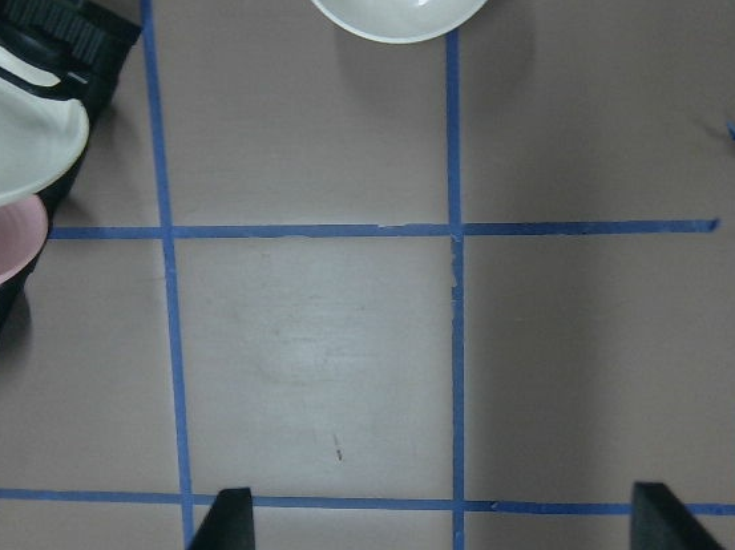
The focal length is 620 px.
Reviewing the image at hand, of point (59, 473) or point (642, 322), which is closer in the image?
point (642, 322)

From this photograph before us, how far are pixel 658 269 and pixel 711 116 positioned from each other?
0.124 meters

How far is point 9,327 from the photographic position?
1.798 feet

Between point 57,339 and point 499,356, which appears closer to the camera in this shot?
point 499,356

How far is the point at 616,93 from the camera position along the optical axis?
18.50 inches

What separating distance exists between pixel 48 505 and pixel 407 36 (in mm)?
513

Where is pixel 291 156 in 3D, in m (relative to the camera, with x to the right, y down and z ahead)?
(-0.061, -0.096, 0.502)

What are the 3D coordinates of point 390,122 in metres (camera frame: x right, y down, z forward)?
(0.018, -0.121, 0.491)

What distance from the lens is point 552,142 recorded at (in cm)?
48.0

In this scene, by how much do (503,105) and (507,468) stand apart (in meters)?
0.302

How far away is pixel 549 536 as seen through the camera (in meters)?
0.528

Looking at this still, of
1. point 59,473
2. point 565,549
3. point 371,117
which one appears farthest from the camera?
point 59,473

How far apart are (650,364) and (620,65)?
239 mm

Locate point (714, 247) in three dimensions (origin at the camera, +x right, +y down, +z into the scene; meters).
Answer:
(0.275, -0.022, 0.478)

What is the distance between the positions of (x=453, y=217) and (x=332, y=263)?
106 millimetres

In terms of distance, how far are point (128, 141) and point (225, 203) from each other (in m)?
0.094

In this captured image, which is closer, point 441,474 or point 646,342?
point 646,342

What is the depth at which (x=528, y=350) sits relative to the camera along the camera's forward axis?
1.661ft

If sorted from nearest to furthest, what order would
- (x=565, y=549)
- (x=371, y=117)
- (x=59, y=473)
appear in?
(x=371, y=117)
(x=565, y=549)
(x=59, y=473)

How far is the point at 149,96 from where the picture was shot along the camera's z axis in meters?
0.506

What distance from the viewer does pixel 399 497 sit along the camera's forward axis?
1.760 ft

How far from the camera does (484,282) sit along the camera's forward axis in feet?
1.646

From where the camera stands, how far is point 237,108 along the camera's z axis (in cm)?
50.0
